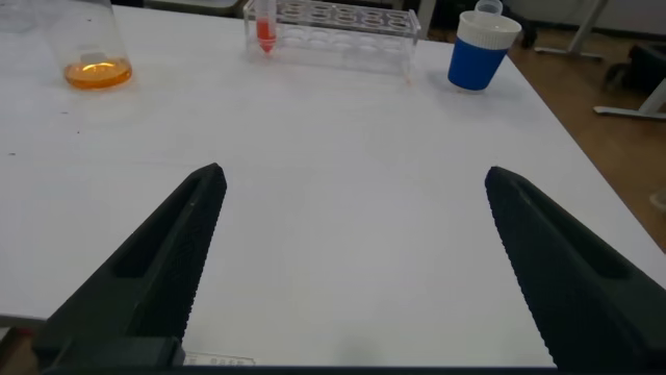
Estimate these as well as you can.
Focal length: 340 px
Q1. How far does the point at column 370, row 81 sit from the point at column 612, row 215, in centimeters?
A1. 32.4

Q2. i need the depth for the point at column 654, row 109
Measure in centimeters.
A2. 195.7

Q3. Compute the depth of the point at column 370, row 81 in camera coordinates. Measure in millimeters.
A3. 485

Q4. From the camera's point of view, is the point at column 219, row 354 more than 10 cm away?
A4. yes

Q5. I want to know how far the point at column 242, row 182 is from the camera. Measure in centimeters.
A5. 31.7

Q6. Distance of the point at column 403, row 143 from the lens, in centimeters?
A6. 38.5

